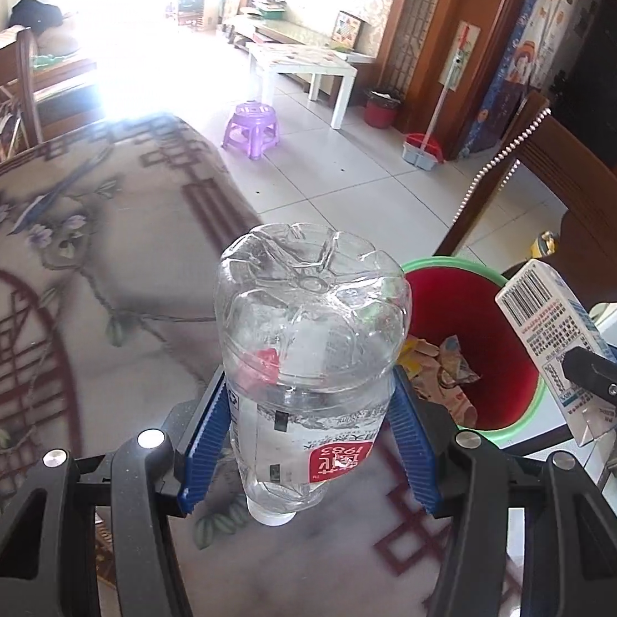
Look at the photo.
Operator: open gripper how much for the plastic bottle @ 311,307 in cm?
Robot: 5.2 cm
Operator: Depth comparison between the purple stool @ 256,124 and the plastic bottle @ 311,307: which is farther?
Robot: the purple stool
